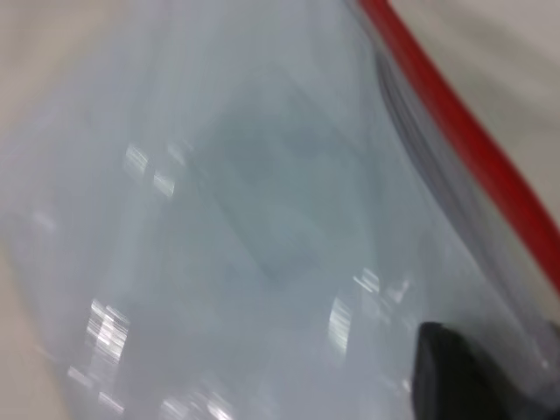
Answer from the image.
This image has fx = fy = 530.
<question>I want to know how far the point at [502, 21] is from the camera. In inches, please. Round it.</question>
<answer>8 inches</answer>
<question>is the point at [17, 346] closer than 20 inches to the camera</question>
<answer>Yes</answer>
<question>is the point at [479, 402] further away than 7 inches from cam</question>
<answer>No</answer>
<question>Let me know whether the point at [556, 133] is farther from the camera than 20 inches.</question>
<answer>No</answer>
